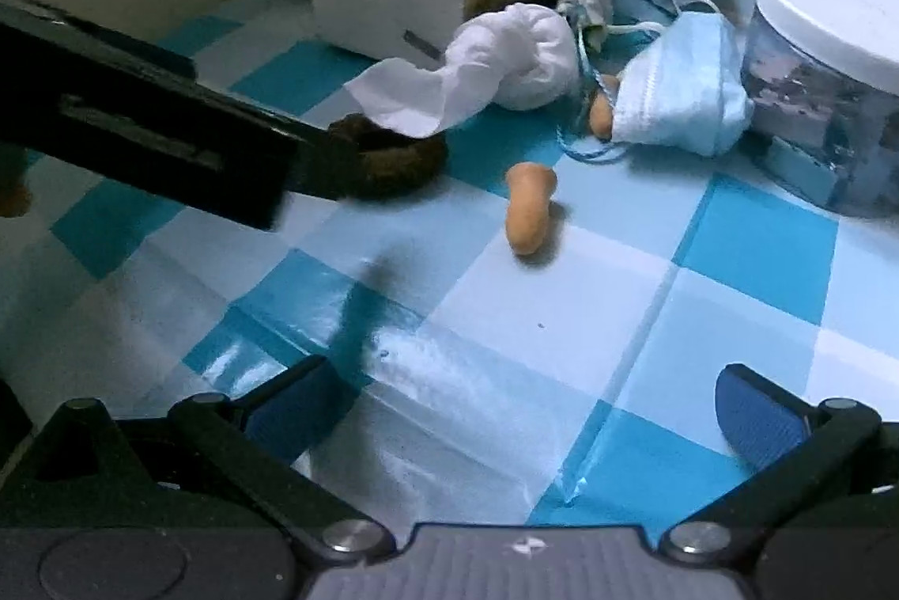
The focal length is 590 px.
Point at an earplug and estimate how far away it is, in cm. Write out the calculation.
Location: (531, 210)
Edges: (528, 260), (531, 162)
Span in the image = √((531 − 528)² + (260 − 162)²) = 98 px
Actual span ≈ 3.4 cm
Distance = focal length × actual span / span in the image = 590 × 3.4 / 98 = 20.5 cm
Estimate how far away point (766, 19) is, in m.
0.201
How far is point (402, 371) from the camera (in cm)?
15.9
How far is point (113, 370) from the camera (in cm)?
14.8
